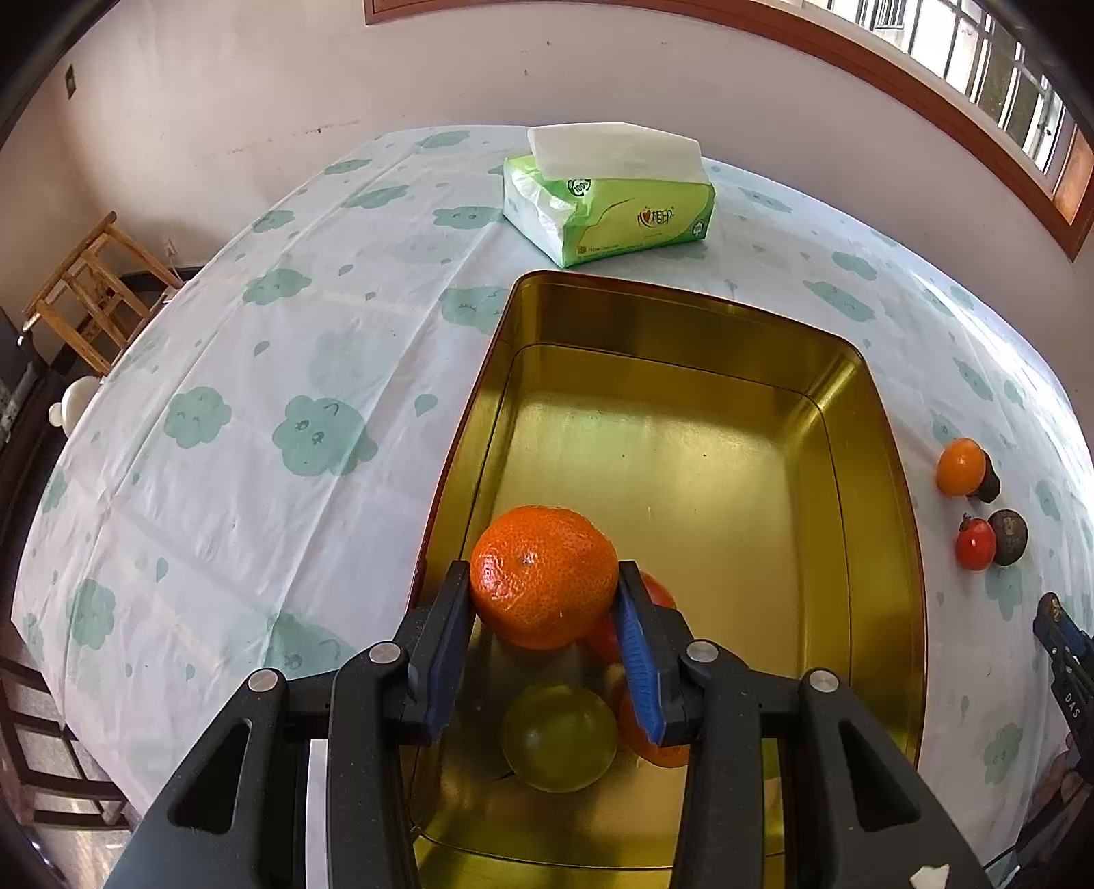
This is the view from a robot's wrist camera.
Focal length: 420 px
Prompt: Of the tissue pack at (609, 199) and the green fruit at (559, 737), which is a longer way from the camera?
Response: The tissue pack

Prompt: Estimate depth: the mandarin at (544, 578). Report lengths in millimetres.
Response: 100 millimetres

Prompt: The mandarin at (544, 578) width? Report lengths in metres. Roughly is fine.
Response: 0.04 metres

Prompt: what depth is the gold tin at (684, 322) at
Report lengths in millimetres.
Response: 184 millimetres

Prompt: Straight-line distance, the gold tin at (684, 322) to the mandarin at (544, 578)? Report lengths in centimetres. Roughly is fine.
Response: 14 centimetres

